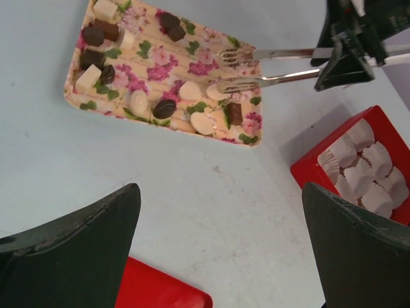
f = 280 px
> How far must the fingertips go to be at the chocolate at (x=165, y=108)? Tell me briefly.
The chocolate at (x=165, y=108) sits 278 mm from the gripper's fingertips.
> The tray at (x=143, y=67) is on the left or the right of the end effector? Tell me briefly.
In the photo, the tray at (x=143, y=67) is found to the left of the gripper.
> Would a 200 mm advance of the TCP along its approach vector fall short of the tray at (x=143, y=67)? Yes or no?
yes
